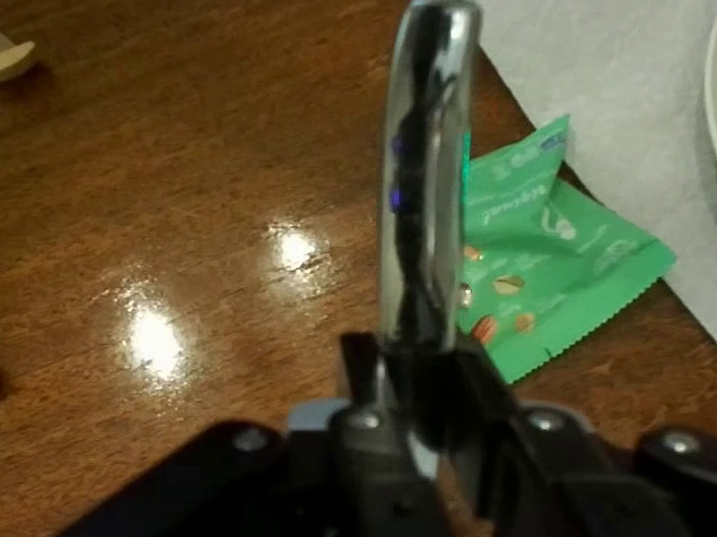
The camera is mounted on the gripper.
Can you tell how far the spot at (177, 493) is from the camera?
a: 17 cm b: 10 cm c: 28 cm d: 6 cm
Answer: b
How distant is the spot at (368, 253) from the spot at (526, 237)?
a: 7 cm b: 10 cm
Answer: a
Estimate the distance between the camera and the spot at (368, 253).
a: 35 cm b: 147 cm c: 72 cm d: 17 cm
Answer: a
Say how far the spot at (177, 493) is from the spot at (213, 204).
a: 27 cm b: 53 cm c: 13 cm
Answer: a
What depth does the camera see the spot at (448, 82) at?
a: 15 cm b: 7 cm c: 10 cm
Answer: a
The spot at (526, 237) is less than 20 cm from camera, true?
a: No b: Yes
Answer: a
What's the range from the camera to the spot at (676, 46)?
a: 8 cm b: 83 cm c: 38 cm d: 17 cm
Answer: c
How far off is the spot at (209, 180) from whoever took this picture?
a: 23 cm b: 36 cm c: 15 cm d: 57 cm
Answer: b
